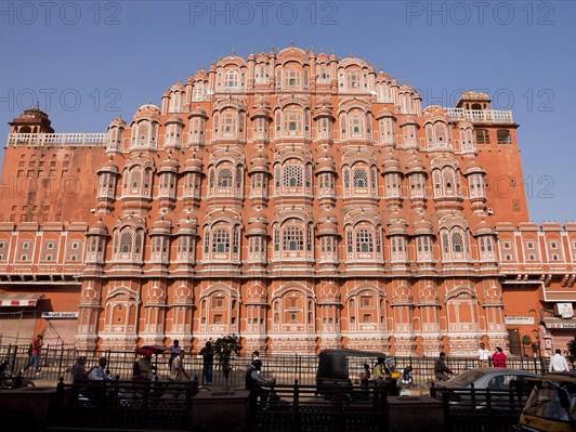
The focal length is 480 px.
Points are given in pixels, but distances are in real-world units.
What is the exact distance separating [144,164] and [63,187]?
1557 cm

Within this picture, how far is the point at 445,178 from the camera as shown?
32.9 metres

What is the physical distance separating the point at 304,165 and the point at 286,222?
4.33 m

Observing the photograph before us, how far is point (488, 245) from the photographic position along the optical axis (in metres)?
30.8

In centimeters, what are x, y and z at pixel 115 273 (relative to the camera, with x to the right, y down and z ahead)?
(-1091, 362, 3052)

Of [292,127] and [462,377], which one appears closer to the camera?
[462,377]

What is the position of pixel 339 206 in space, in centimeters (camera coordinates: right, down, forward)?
(347, -66, 3232)

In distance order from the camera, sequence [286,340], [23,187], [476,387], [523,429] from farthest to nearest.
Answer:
[23,187] > [286,340] > [476,387] > [523,429]

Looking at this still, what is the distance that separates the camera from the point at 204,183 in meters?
33.2

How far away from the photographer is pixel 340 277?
99.2 feet

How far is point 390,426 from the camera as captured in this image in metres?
9.45

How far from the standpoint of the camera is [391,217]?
31.6 meters

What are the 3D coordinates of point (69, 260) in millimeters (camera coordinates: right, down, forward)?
(-15084, 3069, 33464)

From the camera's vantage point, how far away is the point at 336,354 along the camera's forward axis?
18005mm

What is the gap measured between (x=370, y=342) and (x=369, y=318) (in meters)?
1.45

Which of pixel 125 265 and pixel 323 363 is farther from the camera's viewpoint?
pixel 125 265

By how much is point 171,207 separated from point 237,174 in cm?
495

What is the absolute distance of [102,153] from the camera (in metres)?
45.3

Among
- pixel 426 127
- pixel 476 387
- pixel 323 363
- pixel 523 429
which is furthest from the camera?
pixel 426 127

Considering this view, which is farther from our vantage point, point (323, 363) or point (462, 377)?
point (323, 363)

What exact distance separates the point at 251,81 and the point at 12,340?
975 inches

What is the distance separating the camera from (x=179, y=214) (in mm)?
32339

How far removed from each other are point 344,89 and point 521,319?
20.3 metres
